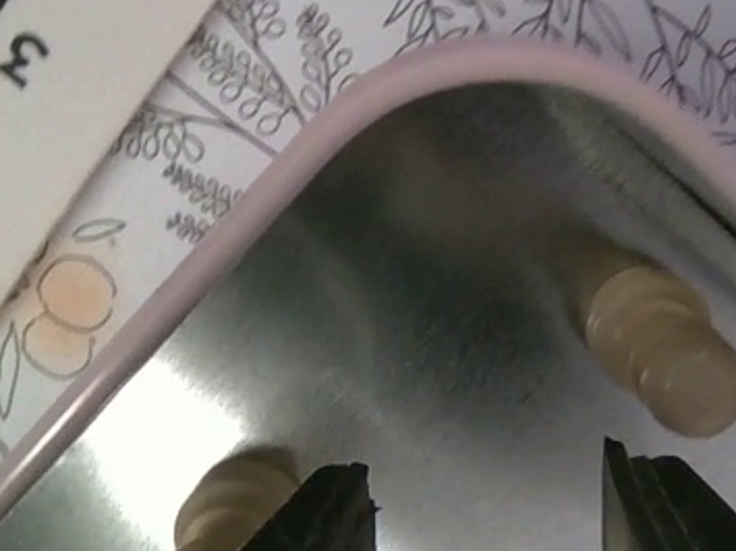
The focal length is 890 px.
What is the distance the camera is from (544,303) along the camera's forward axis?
11.9cm

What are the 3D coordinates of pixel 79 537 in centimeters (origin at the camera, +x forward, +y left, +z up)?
(13.3, 3.9, -3.6)

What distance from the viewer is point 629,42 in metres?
0.112

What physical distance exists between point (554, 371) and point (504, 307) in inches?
0.45

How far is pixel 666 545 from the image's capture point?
2.92 inches

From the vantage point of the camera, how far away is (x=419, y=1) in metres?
0.114

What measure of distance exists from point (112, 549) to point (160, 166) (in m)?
0.054

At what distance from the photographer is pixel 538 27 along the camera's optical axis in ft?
0.371

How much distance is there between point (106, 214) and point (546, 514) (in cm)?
7.3

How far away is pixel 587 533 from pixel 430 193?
0.053 metres

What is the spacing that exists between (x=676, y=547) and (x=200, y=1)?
85mm

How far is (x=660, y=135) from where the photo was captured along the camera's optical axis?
0.374ft

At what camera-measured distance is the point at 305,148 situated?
119 mm

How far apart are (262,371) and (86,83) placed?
0.044 metres

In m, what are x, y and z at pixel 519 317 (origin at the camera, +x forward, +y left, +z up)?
(0.120, -0.021, -0.006)

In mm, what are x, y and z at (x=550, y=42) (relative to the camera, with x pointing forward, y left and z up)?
(113, -24, 31)

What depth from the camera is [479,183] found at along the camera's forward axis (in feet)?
0.383

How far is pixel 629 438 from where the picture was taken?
122 millimetres
